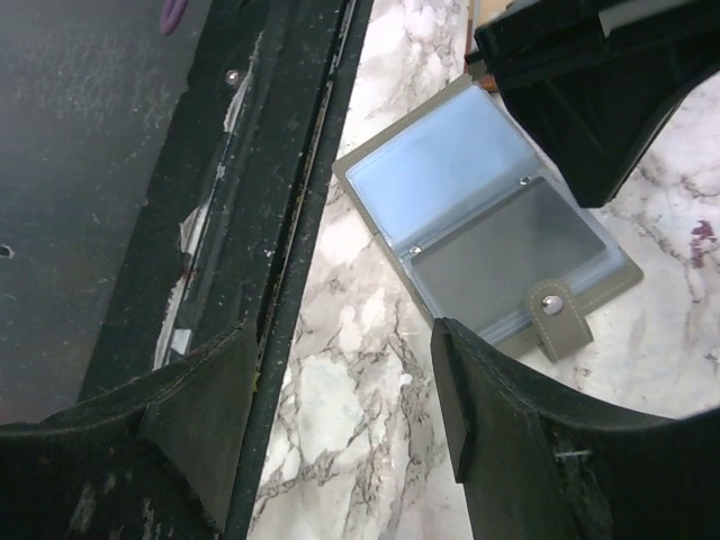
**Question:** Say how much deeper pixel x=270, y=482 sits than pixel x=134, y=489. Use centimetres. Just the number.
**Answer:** 17.6

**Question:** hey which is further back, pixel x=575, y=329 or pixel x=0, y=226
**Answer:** pixel x=0, y=226

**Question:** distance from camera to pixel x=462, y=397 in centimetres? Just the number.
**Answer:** 11.6

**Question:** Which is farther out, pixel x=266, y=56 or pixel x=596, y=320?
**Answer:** pixel x=266, y=56

